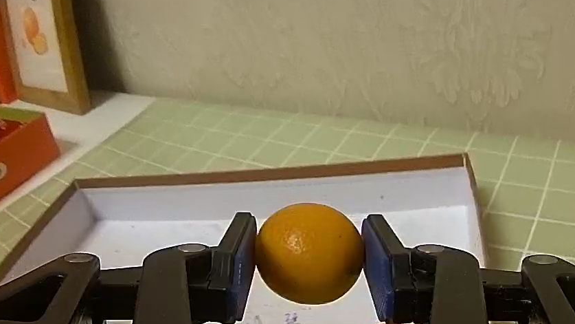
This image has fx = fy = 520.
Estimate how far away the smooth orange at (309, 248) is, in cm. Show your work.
Physical size ~ 2.6 cm
Edges: (309, 203), (309, 304)
Size in the image = 304 - 203 = 101 px
Distance = focal length * physical size / size in the image = 520 * 2.6 / 101 = 13.4 cm
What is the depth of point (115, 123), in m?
0.646
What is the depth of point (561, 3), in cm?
38.4
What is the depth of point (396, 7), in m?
0.469
